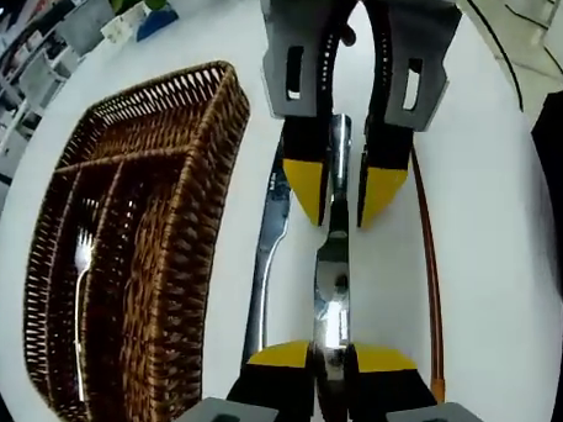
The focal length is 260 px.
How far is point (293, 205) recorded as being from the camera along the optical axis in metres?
0.184

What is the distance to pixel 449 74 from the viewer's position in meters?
0.206

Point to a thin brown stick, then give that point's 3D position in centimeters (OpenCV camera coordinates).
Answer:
(428, 260), at (9.3, 3.3, 14.6)

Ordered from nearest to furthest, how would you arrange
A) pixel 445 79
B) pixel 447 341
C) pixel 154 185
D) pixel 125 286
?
pixel 445 79, pixel 447 341, pixel 125 286, pixel 154 185

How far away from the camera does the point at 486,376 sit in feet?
0.340

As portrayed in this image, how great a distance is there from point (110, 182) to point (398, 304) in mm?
267

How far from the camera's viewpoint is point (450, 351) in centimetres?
12.0

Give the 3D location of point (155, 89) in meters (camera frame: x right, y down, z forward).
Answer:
(-0.142, -0.128, 0.237)

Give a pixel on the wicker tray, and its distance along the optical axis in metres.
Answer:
[190, 267], 0.156 metres

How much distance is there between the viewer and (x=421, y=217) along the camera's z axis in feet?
0.520

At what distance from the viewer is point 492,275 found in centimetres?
12.9

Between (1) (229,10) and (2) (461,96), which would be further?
(1) (229,10)

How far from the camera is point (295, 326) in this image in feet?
0.497

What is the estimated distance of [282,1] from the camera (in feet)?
0.270

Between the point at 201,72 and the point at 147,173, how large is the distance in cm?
10.4

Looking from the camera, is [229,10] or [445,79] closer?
[445,79]

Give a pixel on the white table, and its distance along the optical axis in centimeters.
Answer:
(493, 215), 14.4 centimeters

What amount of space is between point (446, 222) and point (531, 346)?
11.9 centimetres

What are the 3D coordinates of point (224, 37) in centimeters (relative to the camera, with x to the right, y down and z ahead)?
(-10.0, -26.0, 32.8)

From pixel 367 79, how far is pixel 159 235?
0.235 metres

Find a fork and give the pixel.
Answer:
[84, 254]
